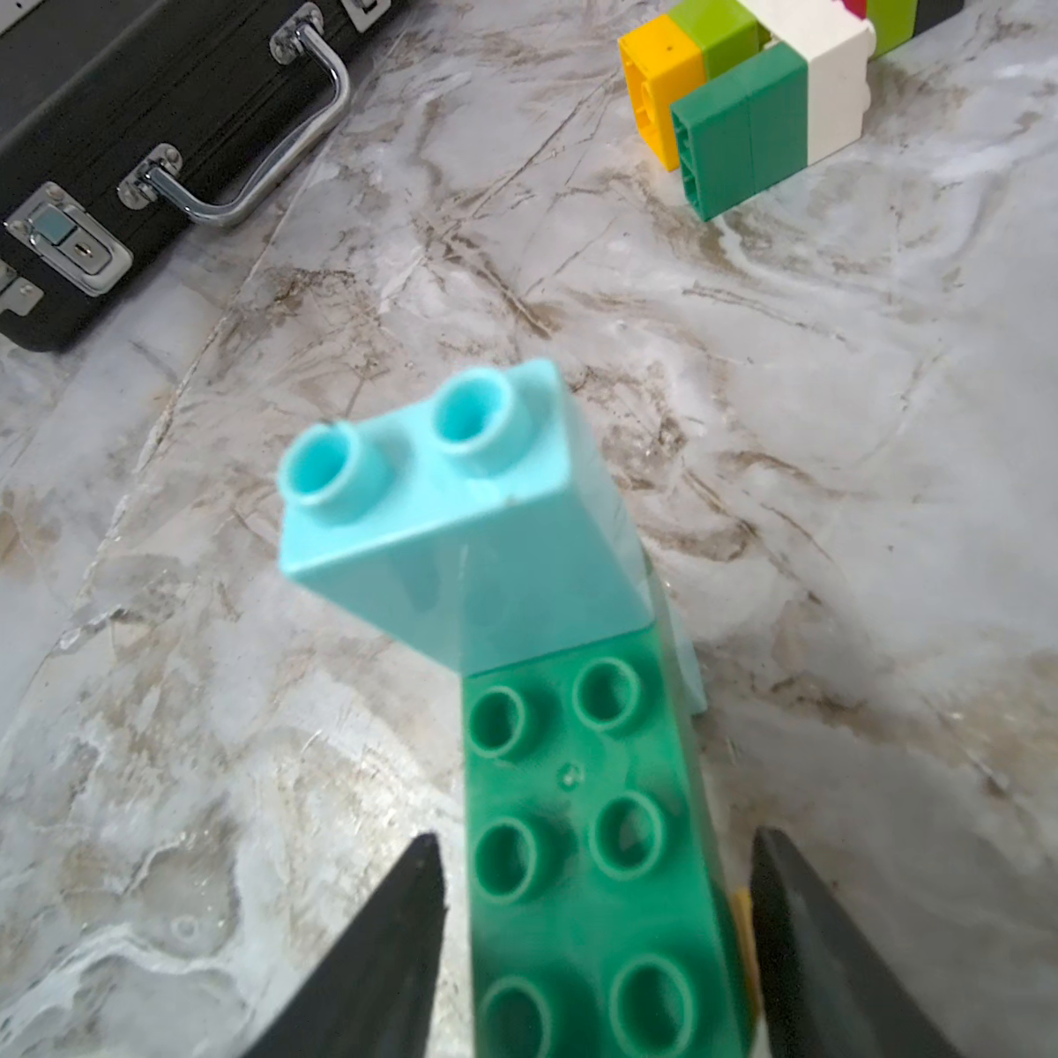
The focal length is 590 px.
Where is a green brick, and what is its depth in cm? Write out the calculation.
Location: (604, 931)
Edges: (467, 844), (712, 832)
Size in pixels = √((712 − 467)² + (844 − 832)²) = 245 px
Actual size ≈ 3.1 cm
Distance = focal length × actual size / size in pixels = 590 × 3.1 / 245 = 7.5 cm
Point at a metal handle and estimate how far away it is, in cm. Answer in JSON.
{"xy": [151, 182], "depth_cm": 28.1}
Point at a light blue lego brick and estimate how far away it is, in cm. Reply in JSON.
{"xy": [457, 523], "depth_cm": 5.7}
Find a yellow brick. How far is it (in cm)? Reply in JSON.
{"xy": [656, 49], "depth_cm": 20.0}
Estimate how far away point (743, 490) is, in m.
0.156
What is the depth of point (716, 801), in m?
0.126
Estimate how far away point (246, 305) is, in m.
0.268
